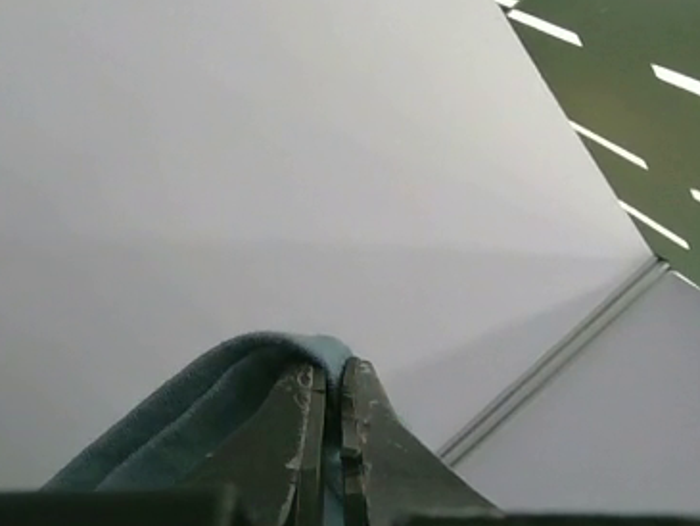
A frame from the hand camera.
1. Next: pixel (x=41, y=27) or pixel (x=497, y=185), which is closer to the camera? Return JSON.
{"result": "pixel (x=41, y=27)"}
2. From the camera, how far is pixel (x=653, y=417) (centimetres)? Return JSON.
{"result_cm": 106.5}
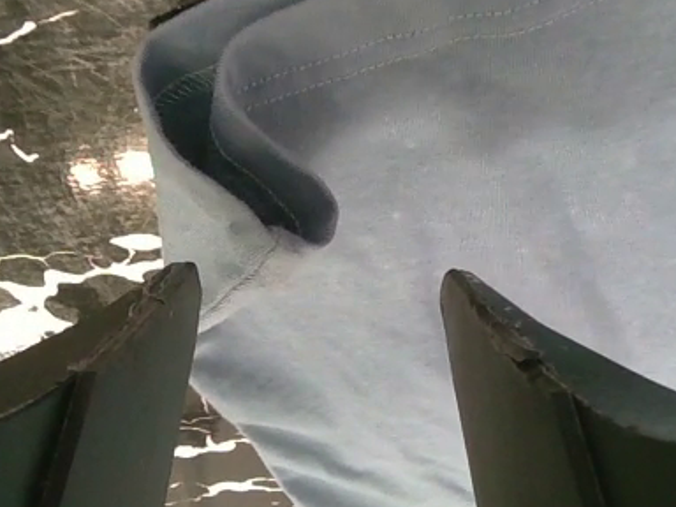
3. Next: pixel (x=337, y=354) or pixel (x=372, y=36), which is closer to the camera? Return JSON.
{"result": "pixel (x=372, y=36)"}
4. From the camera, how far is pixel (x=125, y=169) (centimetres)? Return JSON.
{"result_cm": 17.7}
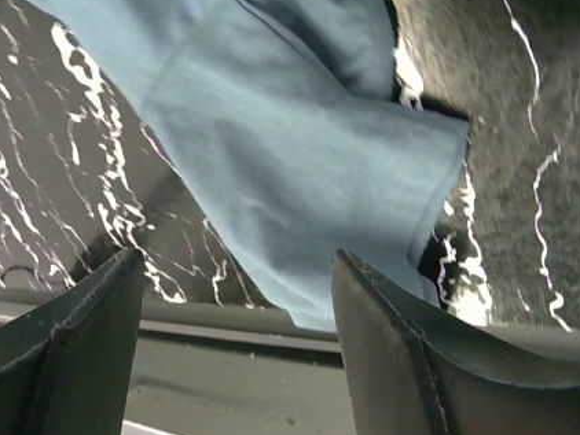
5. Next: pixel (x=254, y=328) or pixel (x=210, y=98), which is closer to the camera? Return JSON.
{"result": "pixel (x=210, y=98)"}
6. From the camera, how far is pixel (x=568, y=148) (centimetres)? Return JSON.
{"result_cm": 20.6}
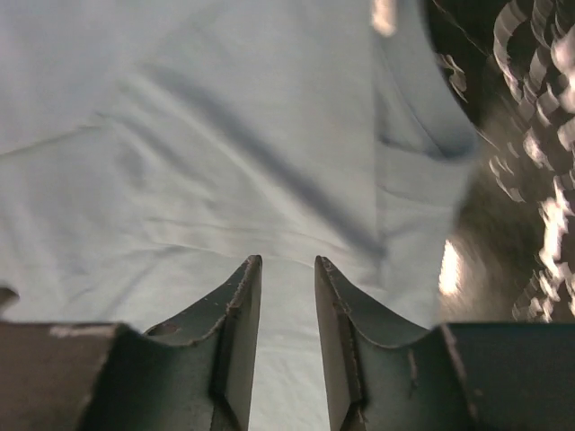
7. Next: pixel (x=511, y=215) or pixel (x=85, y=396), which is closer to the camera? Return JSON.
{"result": "pixel (x=85, y=396)"}
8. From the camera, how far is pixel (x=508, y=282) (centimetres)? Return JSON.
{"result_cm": 20.6}
